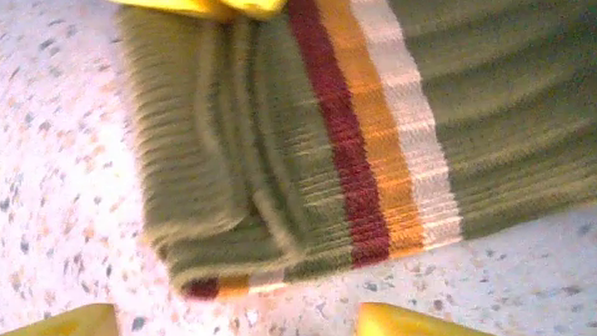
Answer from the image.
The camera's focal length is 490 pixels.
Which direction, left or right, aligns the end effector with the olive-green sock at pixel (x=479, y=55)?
Right.

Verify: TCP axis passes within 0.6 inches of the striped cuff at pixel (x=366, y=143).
No.

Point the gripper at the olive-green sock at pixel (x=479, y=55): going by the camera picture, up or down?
Up.

